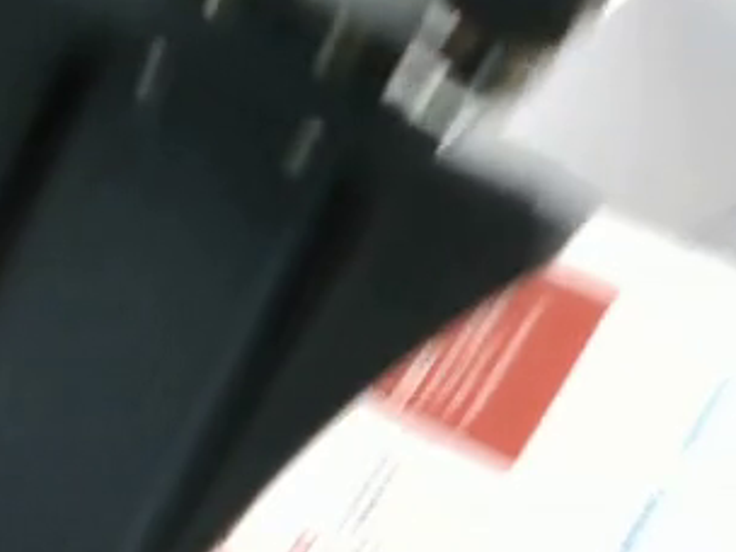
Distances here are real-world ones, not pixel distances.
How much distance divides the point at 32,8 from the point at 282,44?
0.060ft

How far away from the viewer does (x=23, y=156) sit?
11.7cm

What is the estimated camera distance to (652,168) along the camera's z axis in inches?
13.53

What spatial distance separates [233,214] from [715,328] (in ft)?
0.681

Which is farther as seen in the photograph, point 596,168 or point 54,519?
point 596,168

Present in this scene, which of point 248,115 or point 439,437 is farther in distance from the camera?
point 439,437

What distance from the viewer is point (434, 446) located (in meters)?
0.320

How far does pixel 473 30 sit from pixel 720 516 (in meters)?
0.202

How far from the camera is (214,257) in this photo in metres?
0.121

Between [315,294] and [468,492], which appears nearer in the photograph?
[315,294]

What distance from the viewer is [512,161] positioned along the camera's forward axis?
36.2 centimetres

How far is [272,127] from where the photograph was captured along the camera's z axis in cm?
11.6

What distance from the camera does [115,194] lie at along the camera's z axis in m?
0.119

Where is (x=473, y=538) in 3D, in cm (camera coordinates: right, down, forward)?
(2.2, 5.5, 30.3)

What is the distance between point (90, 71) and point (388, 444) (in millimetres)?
218

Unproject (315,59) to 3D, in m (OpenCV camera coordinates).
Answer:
(-0.004, -0.016, 0.113)

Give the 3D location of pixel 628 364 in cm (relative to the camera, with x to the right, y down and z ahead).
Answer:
(5.6, 1.9, 31.2)

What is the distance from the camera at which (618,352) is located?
31.4 centimetres

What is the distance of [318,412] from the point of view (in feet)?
0.413

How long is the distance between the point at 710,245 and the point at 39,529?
0.739ft
